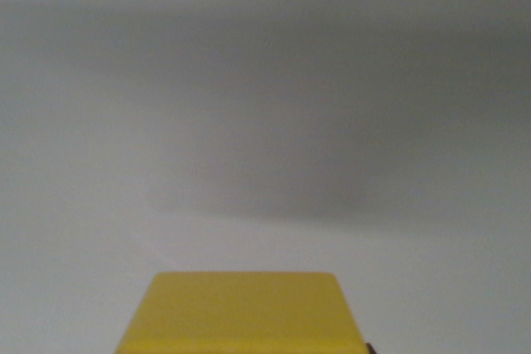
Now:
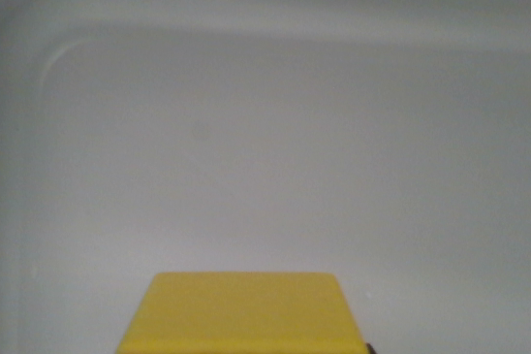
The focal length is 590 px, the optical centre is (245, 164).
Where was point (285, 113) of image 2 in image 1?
[319, 169]
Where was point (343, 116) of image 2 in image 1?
[429, 175]
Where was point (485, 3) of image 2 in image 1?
out of view
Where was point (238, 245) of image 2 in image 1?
out of view
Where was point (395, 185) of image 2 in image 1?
[526, 302]
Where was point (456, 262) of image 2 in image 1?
out of view
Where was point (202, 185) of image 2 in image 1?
hidden
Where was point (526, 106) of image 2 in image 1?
out of view
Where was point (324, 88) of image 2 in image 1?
[393, 122]
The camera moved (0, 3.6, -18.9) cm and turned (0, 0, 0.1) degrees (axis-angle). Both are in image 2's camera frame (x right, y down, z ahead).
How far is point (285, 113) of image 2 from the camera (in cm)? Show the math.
Same point in image 1: (319, 169)
Lens distortion: small
With the camera's turn undone = (319, 169) rotated by (0, 0, -0.1) degrees = (319, 169)
Parallax in y = 169 - 113 = 56 px
Pixels from centre = 169 - 164 = 5 px
Depth = (focal length * move down - pixels from centre * move ahead) / parallax = (590 * 3.6 - 5 * (-18.9)) / 56 = (2124 - (-94.5)) / 56 = 2218.5 / 56 = 39.6 cm
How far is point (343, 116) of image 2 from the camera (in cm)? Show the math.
Same point in image 1: (429, 175)
Lens distortion: small
With the camera's turn undone = (429, 175) rotated by (0, 0, -0.1) degrees = (429, 175)
Parallax in x = 429 - 343 = 86 px
Pixels from centre = 429 - 245 = 184 px
Depth = (focal length * move right - pixels from centre * move ahead) / parallax = (590 * 0 - 184 * (-18.9)) / 86 = (0 - (-3477.6)) / 86 = 3477.6 / 86 = 40.4 cm
